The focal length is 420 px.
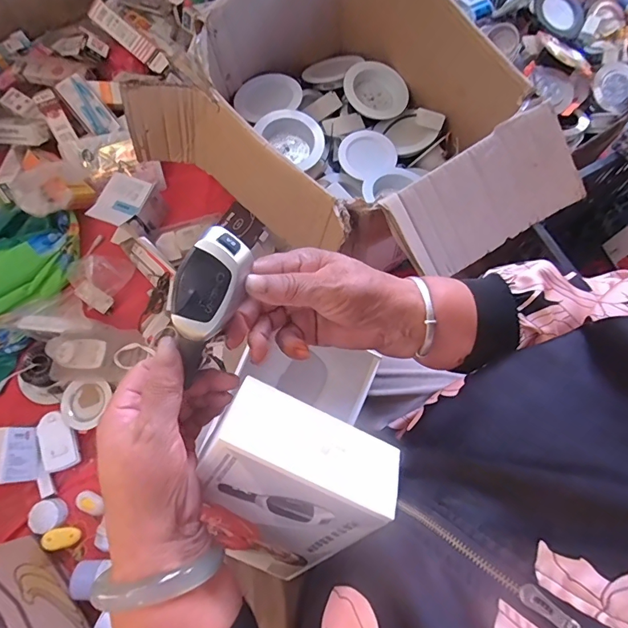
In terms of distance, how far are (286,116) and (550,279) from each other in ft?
2.078

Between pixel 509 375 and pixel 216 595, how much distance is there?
0.746 feet

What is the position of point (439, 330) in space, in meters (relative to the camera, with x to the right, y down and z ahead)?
(0.090, 0.012, 0.306)

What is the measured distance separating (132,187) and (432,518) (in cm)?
88.6

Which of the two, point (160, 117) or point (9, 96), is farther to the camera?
point (9, 96)

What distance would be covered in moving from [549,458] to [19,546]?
82.9 centimetres

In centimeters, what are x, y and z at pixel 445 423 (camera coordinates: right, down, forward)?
(8.6, 7.2, 27.7)

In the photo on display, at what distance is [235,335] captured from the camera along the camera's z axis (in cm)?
29.0

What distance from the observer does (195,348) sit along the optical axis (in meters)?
0.277

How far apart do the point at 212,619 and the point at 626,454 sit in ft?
0.778

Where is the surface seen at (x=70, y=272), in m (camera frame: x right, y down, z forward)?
(-0.514, -0.089, 0.898)

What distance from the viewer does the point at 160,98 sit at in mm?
671

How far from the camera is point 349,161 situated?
819 millimetres

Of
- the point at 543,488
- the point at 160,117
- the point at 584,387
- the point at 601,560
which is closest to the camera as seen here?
the point at 601,560

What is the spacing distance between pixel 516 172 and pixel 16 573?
0.952 m

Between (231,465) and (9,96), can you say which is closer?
(231,465)

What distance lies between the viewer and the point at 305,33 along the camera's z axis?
90.3cm

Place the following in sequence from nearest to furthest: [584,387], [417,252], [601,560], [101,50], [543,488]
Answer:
[601,560] → [543,488] → [584,387] → [417,252] → [101,50]

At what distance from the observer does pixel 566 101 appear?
72.3cm

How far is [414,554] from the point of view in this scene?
225mm

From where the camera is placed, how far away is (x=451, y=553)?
21.4 cm

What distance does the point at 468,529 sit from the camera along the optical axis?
0.220m

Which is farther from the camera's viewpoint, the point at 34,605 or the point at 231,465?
the point at 34,605
